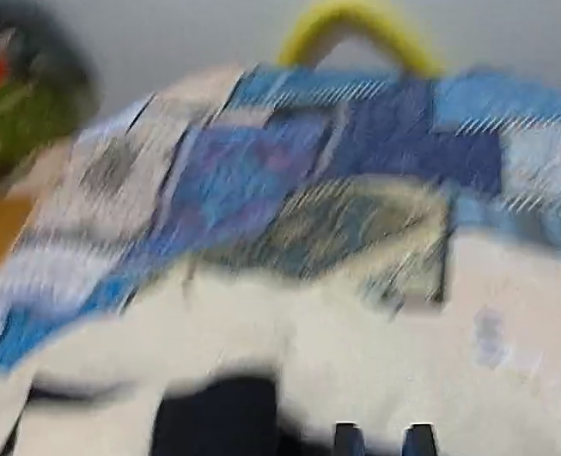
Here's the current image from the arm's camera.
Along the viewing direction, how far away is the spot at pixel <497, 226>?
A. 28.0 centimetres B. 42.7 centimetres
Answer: B
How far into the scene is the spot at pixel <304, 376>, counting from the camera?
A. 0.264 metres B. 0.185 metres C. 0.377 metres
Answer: A
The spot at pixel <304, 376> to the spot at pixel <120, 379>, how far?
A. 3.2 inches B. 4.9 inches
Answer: B
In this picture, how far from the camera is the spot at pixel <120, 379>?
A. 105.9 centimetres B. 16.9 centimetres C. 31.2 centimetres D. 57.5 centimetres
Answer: C
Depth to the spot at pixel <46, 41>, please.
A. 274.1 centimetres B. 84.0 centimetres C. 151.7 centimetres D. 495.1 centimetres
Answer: C
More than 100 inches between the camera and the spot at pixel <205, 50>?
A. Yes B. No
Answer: B
